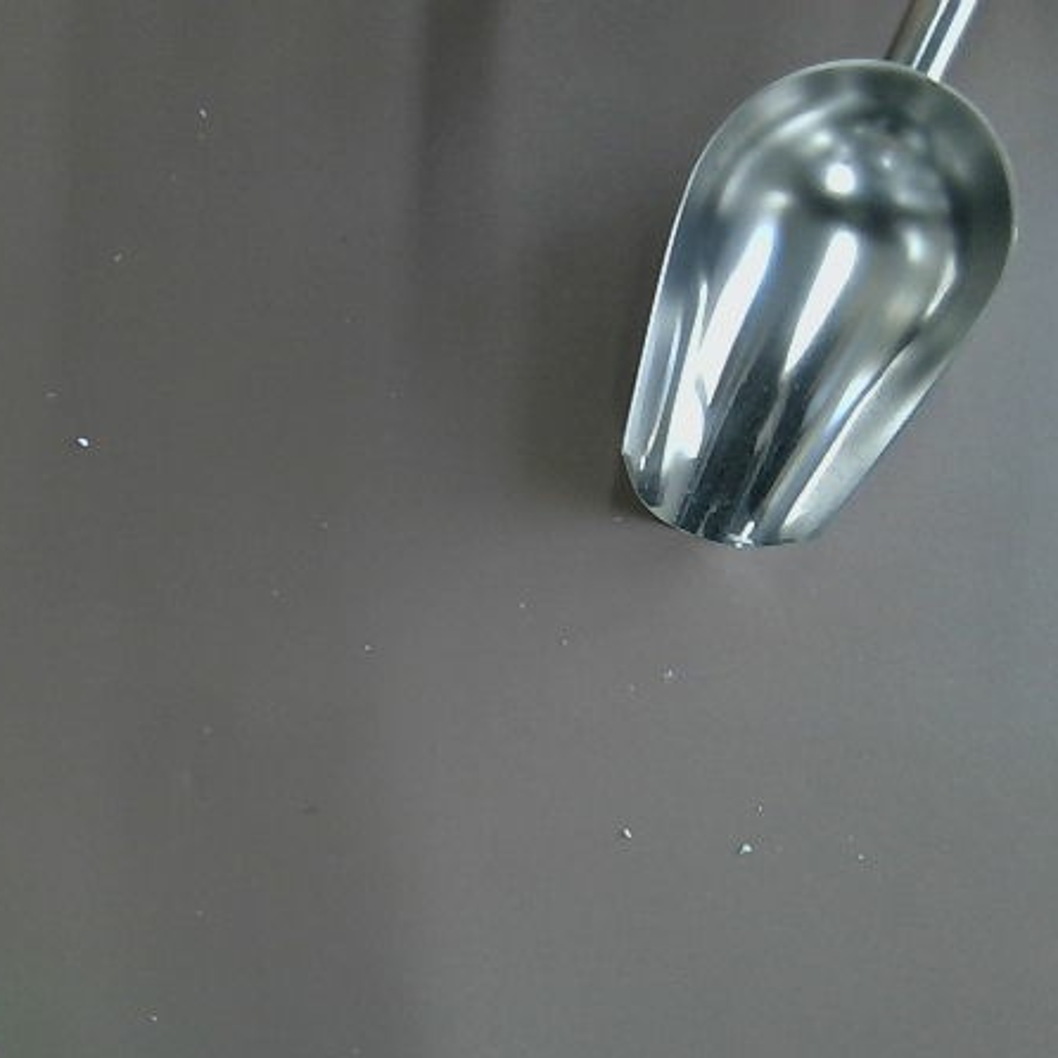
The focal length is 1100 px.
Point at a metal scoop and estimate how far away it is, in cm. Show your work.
Position in the image: (840, 238)
Edges: (682, 206), (971, 322)
Size in the image = √((971 - 682)² + (322 - 206)²) = 311 px
True size ≈ 9.5 cm
Depth = focal length × true size / size in the image = 1100 × 9.5 / 311 = 33.6 cm
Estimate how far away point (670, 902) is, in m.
0.368
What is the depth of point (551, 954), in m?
0.369
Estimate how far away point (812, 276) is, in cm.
34.6
